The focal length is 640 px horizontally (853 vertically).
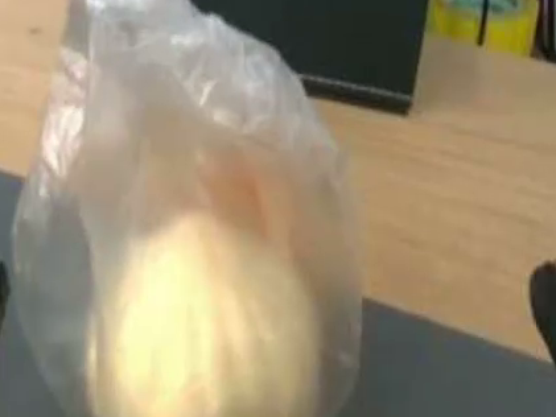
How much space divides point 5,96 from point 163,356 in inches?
9.87

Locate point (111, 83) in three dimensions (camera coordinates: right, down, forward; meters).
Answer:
(-0.040, -0.022, 0.153)

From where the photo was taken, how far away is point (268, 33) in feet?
1.260

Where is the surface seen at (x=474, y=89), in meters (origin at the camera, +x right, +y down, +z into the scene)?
(0.121, -0.055, 0.422)

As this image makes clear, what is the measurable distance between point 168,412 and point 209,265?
0.102 feet

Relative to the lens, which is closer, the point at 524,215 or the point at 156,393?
the point at 156,393

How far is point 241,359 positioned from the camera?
6.62 inches

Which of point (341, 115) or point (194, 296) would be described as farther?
point (341, 115)

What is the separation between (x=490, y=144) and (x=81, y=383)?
0.863ft

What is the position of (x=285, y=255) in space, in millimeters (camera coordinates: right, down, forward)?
(2, 10, 176)

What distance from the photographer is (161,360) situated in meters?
0.166

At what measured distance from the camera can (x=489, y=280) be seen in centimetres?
28.5

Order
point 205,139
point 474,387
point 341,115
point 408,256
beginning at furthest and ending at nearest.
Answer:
point 341,115 > point 408,256 > point 474,387 > point 205,139

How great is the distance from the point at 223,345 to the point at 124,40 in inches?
2.46

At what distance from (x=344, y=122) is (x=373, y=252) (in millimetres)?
100

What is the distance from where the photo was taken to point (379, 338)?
0.251 m

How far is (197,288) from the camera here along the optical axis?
168 mm

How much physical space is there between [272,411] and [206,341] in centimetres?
2.4

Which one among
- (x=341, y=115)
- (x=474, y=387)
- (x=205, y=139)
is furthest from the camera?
(x=341, y=115)

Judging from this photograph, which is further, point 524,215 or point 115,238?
point 524,215

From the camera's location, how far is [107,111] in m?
0.156

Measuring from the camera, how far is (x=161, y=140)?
15.7 centimetres

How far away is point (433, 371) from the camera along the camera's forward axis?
0.794ft
